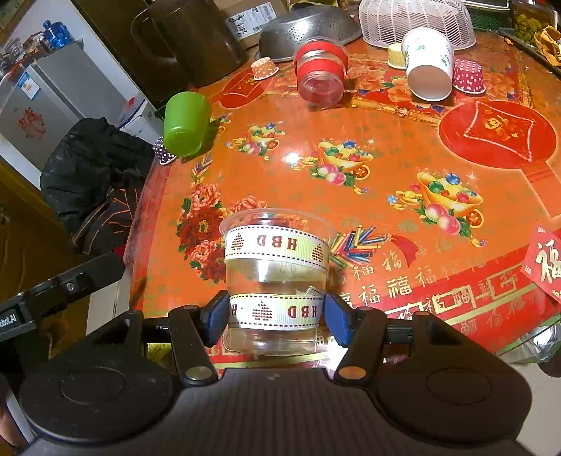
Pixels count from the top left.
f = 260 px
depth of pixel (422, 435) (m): 0.032
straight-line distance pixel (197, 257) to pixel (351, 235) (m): 0.148
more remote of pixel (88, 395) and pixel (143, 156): pixel (143, 156)
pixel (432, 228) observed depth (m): 0.172
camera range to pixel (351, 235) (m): 0.198
